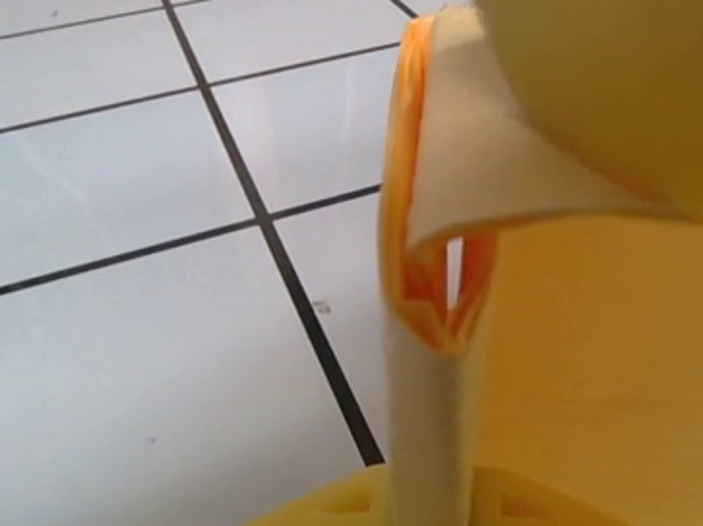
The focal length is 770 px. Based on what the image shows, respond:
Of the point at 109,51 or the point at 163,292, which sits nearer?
the point at 163,292

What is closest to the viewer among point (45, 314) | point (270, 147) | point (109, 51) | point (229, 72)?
point (45, 314)

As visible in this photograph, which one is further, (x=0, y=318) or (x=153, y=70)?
(x=153, y=70)

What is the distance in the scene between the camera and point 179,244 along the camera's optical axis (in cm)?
22.1

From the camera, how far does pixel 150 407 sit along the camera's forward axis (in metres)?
0.17

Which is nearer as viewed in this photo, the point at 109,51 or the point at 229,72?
the point at 229,72

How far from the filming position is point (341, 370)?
17.6 cm

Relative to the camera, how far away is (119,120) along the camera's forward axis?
285 millimetres

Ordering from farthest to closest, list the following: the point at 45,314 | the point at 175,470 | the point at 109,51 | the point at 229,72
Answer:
the point at 109,51
the point at 229,72
the point at 45,314
the point at 175,470

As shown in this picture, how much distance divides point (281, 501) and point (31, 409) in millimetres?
65

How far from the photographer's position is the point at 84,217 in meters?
0.24

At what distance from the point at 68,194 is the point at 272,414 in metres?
0.12

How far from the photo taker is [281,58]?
0.31 meters

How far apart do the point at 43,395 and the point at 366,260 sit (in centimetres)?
8.3

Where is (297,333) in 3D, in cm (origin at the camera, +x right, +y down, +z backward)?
(-1.3, 1.7, -18.7)

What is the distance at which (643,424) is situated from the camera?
10.8 cm

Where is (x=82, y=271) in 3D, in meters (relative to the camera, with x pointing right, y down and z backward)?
(-0.072, 0.002, -0.215)

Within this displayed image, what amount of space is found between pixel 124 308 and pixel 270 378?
4.9 cm

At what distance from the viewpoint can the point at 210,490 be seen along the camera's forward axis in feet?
0.51

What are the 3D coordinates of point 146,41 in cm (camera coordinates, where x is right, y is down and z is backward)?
(-9.0, -9.8, -34.3)

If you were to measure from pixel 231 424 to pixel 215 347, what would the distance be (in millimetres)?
25

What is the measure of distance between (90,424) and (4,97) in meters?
0.19

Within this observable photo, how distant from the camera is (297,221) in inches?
8.79
